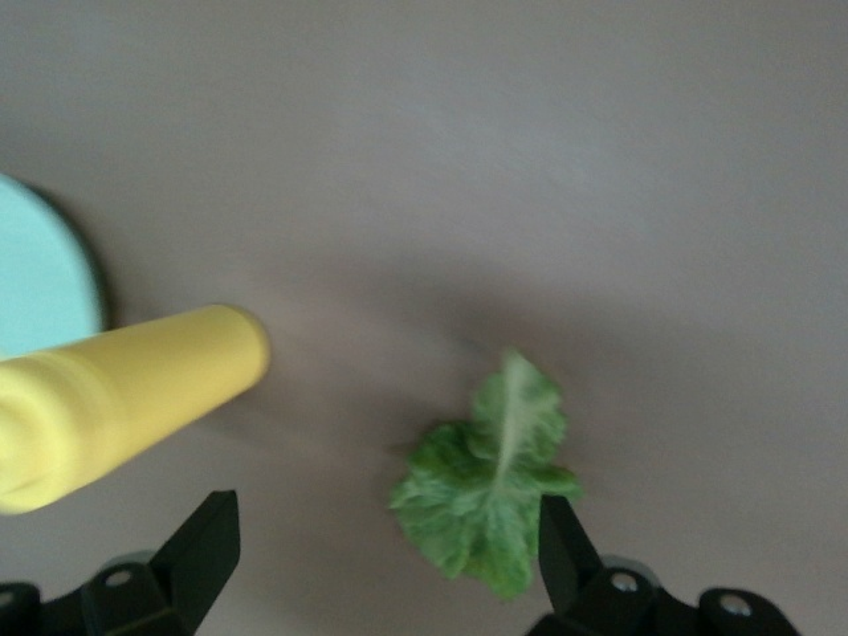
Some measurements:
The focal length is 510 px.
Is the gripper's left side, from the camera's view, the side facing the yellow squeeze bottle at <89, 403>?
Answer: yes
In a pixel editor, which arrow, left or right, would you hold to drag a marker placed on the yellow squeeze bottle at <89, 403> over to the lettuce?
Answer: right
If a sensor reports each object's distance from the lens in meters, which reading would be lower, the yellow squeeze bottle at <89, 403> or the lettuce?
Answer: the yellow squeeze bottle
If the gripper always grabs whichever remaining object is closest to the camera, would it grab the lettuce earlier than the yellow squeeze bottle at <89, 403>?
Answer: no
